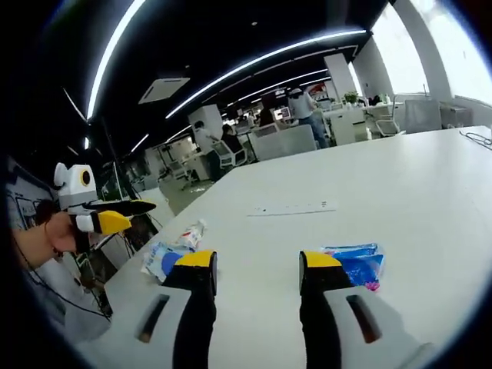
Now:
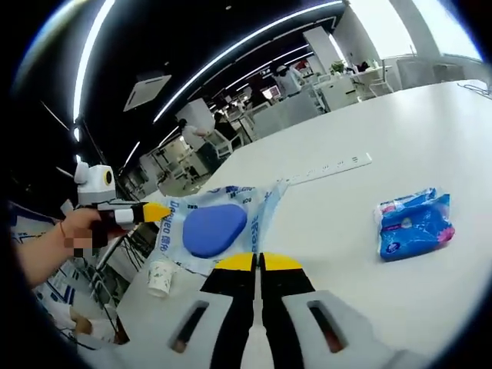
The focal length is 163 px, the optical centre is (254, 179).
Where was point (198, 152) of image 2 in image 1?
[204, 157]
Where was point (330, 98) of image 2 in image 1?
[336, 128]
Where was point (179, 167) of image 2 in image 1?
[182, 168]
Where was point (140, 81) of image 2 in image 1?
[159, 79]
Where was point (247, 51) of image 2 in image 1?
[266, 66]
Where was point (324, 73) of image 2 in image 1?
[338, 100]
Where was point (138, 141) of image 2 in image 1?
[147, 134]
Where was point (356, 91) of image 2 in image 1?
[365, 122]
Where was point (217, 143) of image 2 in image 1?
[221, 153]
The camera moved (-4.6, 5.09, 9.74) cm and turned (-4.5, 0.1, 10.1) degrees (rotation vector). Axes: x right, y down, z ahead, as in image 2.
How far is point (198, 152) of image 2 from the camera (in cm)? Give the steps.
Match in image 1: (204, 157)
Lens distortion: small
Corrected for the turn = (204, 157) rotated by (4.5, -0.1, -10.1) degrees = (199, 153)
Parallax in x = 199 - 198 = 1 px, too small to triangulate
Depth ~ 389.8 cm
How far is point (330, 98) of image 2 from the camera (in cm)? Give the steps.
Match in image 1: (336, 128)
Lens distortion: too large to triangulate
Depth ~ 241.4 cm
